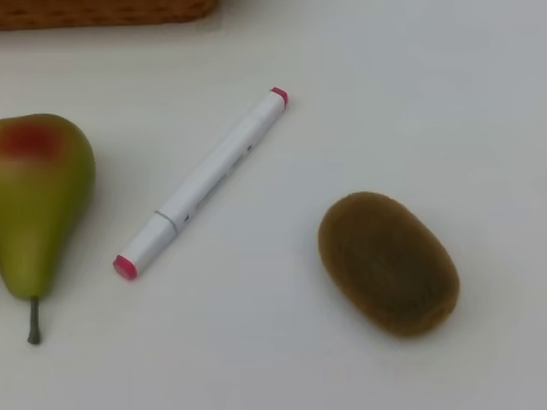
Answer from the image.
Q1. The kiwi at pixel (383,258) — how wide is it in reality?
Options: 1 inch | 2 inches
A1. 2 inches

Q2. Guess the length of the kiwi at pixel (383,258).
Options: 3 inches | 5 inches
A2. 3 inches

